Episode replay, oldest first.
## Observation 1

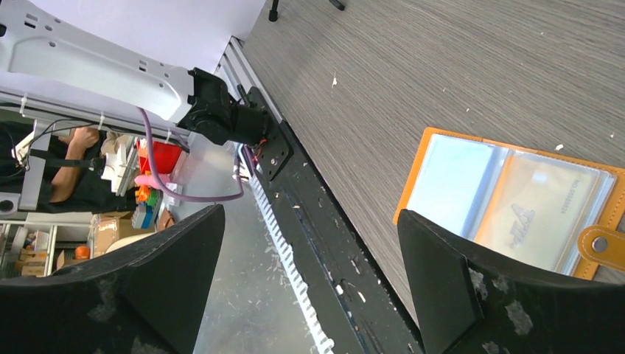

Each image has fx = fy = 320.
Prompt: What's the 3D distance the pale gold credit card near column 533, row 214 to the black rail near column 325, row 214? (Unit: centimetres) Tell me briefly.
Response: About 23.5 cm.

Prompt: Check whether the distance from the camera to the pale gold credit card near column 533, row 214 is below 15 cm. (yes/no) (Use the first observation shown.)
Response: no

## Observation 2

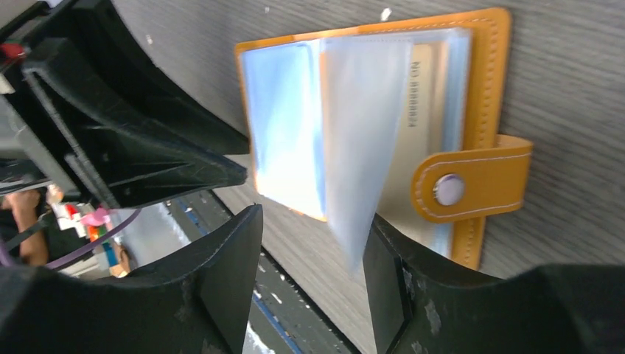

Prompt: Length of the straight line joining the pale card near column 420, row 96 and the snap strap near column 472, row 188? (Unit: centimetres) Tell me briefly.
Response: 4.4 cm or so.

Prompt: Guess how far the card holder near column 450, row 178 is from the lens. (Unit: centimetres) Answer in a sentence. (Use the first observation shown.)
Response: I'd estimate 28.6 cm.

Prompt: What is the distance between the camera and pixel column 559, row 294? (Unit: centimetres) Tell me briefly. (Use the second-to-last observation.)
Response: 5.1 cm from the camera.

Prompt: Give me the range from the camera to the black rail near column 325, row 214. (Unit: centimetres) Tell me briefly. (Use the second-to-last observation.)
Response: Somewhere near 41.4 cm.

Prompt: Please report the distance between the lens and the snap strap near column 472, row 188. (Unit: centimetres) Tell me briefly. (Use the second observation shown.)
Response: Estimated at 9.2 cm.

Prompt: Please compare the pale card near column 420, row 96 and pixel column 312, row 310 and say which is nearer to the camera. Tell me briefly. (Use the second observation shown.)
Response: Closer: the pale card near column 420, row 96

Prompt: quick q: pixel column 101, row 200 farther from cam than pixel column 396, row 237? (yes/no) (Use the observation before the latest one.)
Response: yes

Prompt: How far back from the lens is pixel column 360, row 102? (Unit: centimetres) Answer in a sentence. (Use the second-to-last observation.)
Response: It's about 39.7 cm away.

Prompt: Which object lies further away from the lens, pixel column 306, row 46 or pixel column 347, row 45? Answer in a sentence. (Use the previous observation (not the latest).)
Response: Pixel column 306, row 46 is deeper.

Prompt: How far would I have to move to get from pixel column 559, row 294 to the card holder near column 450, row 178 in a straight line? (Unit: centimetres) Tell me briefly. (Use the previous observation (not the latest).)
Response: Around 25.1 cm.

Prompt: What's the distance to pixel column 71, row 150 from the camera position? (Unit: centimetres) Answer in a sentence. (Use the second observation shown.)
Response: I'd say 16.6 cm.

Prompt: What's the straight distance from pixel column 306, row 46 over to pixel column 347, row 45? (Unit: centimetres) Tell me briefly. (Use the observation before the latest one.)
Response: About 9.5 cm.

